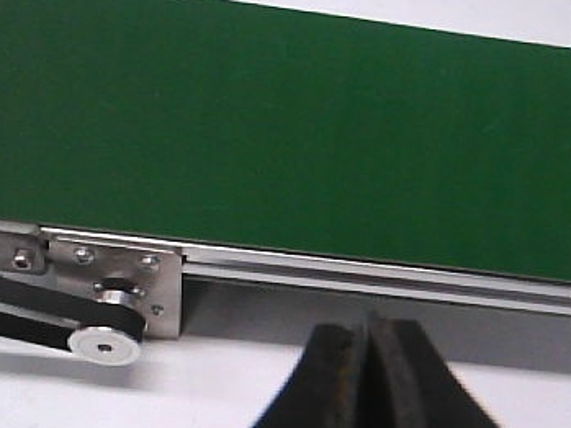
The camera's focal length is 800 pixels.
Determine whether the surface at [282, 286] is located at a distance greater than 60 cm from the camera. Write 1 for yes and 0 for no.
0
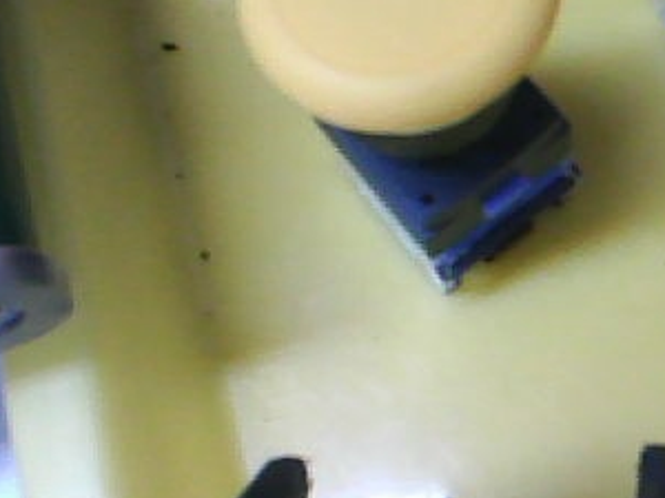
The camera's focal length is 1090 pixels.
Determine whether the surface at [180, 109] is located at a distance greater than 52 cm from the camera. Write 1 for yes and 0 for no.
0
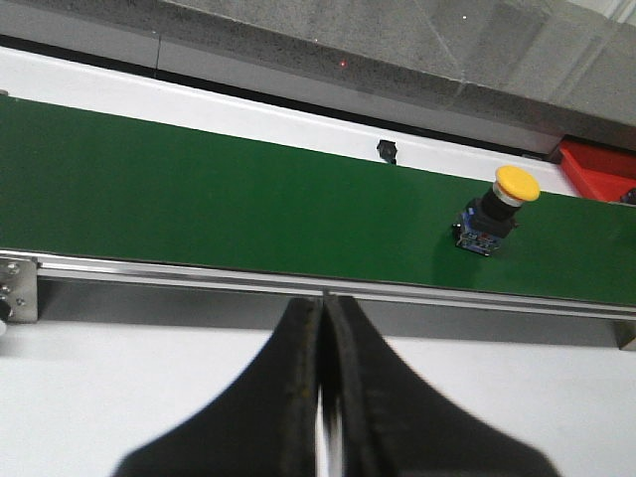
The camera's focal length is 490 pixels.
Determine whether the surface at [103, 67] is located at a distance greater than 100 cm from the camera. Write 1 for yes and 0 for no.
0
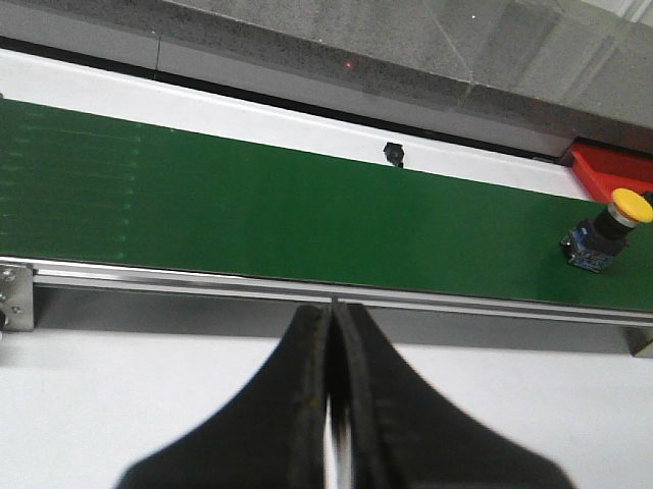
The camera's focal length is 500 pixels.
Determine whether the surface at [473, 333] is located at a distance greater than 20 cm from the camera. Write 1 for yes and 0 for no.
1
